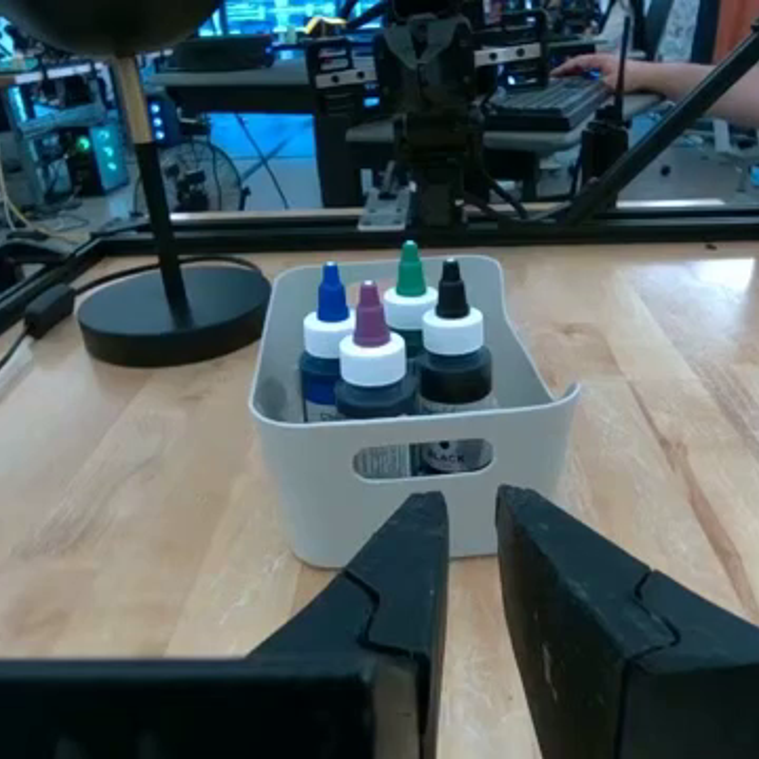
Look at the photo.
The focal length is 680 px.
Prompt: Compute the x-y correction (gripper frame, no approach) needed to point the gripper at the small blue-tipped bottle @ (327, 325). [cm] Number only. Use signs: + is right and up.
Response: [-4.3, -2.3]

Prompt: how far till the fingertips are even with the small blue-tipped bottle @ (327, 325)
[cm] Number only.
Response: 19.6

